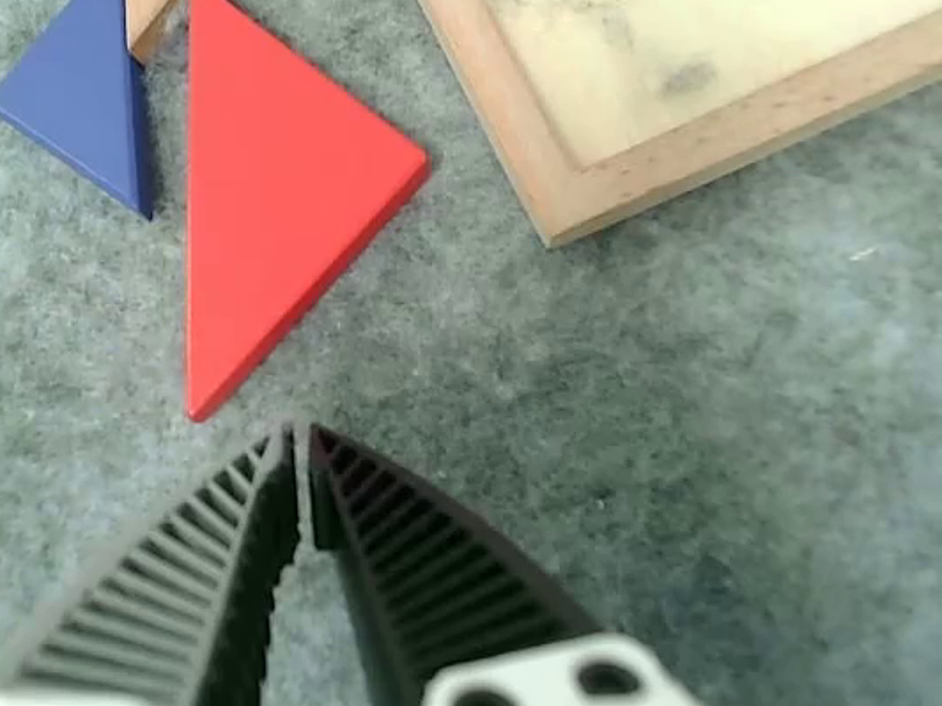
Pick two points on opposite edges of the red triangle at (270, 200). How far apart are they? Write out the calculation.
Actual size ~ 4.4 cm
Edges: (186, 200), (408, 200)
Size in pixels = 408 - 186 = 222 px
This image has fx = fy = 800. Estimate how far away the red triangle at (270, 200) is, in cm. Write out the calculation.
Distance from the camera = focal length * actual size / size in pixels = 800 * 4.4 / 222 = 15.9 cm
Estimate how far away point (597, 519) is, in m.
0.14
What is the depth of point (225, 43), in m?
0.17
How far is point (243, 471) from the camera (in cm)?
11.9
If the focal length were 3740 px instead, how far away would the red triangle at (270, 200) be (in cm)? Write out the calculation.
Distance from the camera = focal length * actual size / size in pixels = 3740 * 4.4 / 222 = 74.1 cm
